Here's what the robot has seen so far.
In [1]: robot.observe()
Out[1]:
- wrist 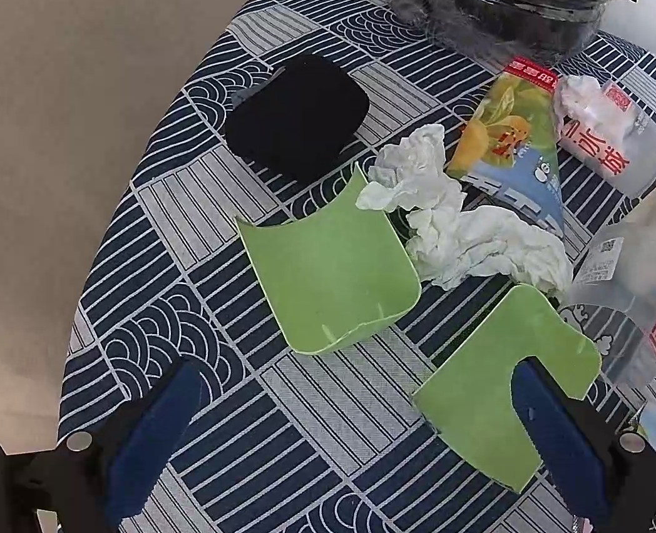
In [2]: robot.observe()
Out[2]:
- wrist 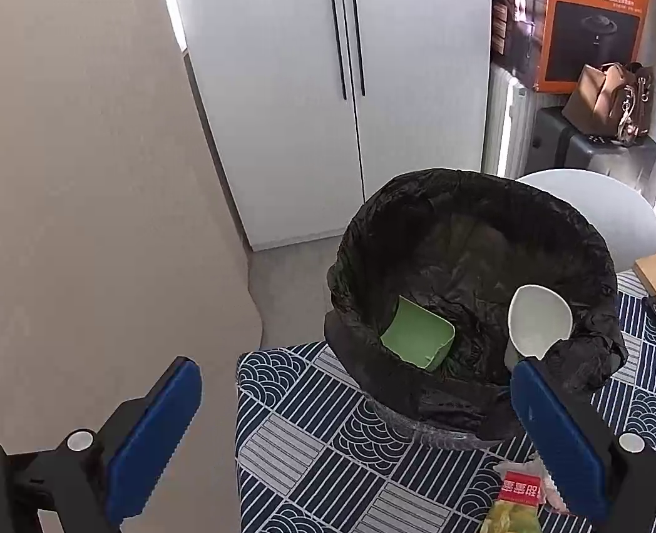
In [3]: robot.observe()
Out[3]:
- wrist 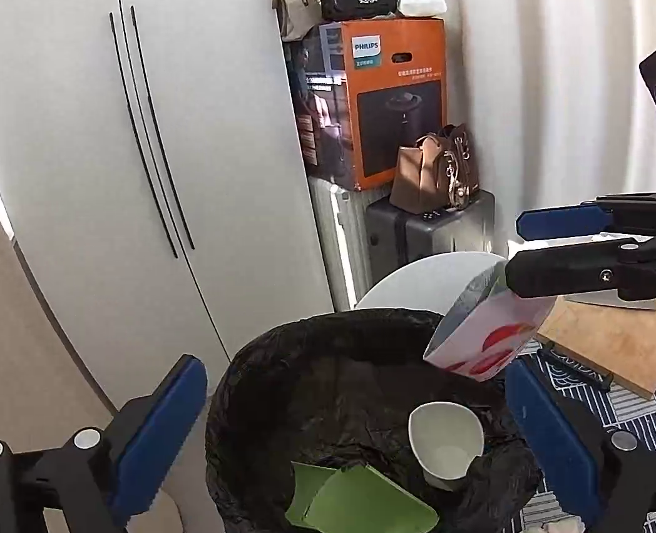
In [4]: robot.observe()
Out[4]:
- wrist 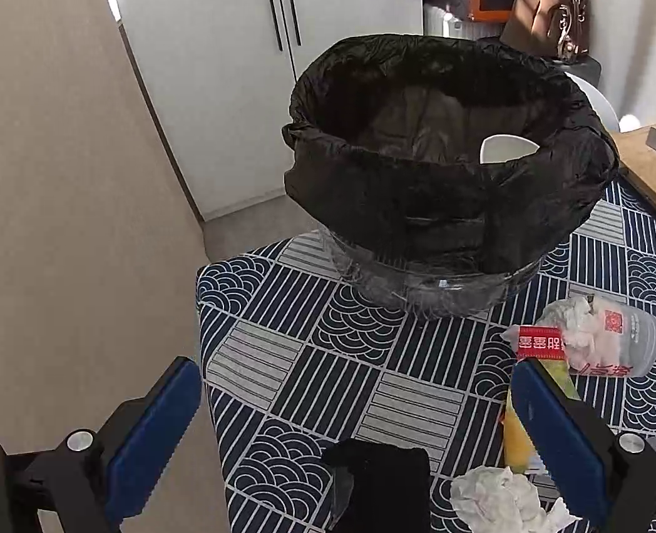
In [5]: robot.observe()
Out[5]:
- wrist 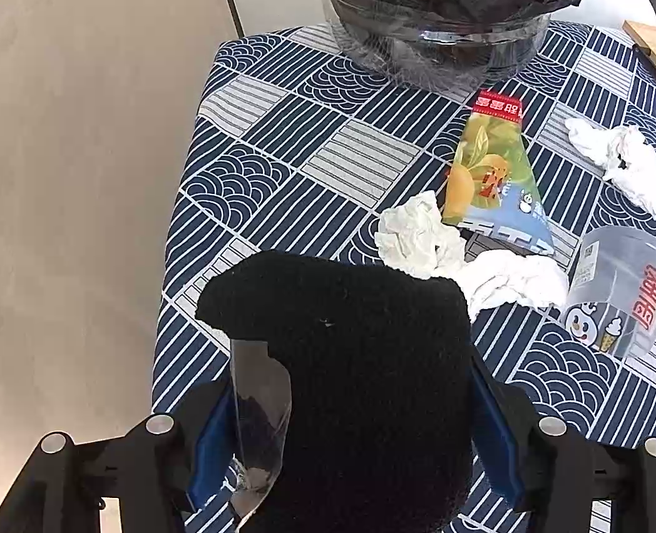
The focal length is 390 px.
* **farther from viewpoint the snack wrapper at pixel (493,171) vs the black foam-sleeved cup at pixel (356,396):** the snack wrapper
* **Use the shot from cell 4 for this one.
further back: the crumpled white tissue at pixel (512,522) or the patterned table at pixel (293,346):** the patterned table
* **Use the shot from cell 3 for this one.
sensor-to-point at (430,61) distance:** 110 centimetres
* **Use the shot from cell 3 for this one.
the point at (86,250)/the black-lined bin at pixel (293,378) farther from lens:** the point at (86,250)
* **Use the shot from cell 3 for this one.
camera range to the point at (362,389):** 41 centimetres
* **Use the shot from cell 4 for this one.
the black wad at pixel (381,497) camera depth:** 22 centimetres
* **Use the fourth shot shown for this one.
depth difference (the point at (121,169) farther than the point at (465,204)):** 56 centimetres
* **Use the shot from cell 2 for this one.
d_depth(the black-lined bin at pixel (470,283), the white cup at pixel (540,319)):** 12 centimetres
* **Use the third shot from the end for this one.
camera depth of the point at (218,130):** 111 centimetres
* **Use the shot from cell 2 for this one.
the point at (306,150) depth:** 132 centimetres
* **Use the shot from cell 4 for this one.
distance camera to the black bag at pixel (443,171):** 19 centimetres
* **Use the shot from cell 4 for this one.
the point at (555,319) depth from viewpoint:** 28 centimetres
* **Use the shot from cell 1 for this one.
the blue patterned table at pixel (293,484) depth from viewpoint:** 17 centimetres
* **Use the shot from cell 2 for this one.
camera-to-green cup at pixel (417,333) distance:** 41 centimetres
